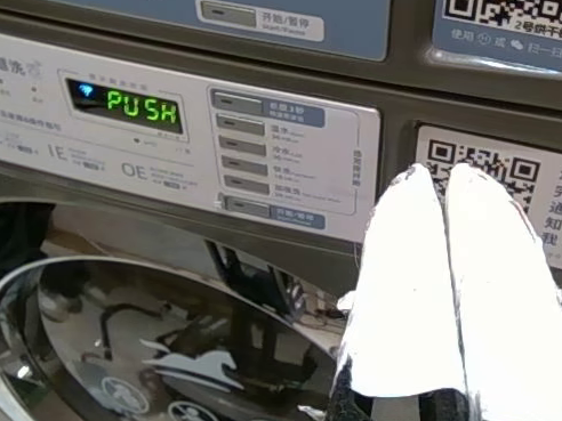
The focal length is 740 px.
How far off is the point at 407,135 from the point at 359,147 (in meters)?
0.028

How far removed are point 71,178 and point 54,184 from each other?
16 mm

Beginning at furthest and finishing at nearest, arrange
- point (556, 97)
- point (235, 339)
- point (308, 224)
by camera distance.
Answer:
point (235, 339), point (308, 224), point (556, 97)

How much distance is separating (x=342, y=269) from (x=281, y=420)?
9.91 inches

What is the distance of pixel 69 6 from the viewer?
399mm

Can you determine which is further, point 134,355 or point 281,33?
point 134,355

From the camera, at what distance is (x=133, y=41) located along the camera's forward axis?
40.6 cm

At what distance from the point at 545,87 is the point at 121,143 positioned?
251 mm

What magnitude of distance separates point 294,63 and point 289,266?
166mm

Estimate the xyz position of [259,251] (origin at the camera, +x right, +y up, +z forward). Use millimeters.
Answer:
(-12, -27, 495)

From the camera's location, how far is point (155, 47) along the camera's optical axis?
40.2 cm

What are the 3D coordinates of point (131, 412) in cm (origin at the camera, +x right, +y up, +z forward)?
(-14.7, -20.3, 76.9)

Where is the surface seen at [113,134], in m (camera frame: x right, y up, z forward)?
(-0.097, 0.045, 0.458)

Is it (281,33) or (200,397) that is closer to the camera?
(281,33)

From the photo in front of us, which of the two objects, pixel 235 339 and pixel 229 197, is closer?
pixel 229 197

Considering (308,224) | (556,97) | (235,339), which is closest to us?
(556,97)

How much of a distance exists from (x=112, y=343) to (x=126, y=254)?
0.507 ft

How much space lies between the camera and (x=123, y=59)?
16.40 inches

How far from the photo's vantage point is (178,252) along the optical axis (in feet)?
1.782

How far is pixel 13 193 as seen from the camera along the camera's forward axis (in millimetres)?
548

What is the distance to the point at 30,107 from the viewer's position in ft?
1.541

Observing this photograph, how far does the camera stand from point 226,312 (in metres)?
0.591

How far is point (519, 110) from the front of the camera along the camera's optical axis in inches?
13.88
